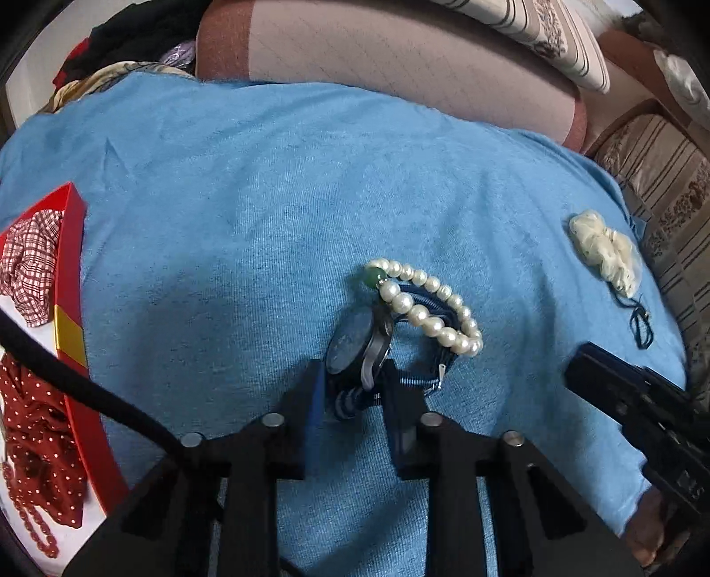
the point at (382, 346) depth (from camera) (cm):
11.4
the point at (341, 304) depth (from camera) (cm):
14.1
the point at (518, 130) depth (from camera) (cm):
37.3
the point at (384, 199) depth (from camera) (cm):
18.5
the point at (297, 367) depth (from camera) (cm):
12.2
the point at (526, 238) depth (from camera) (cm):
20.1
